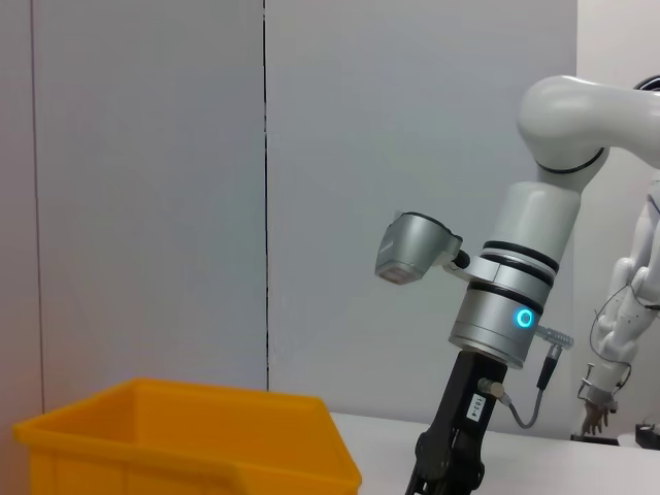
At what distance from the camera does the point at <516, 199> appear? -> About 53.8 cm from the camera.
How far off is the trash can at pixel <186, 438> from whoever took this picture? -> 55.0 cm or so.
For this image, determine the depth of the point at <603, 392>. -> That's 188.1 cm.
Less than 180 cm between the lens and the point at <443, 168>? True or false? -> true
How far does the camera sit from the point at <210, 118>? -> Approximately 74.7 cm.
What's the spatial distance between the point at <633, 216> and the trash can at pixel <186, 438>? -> ~216.3 cm
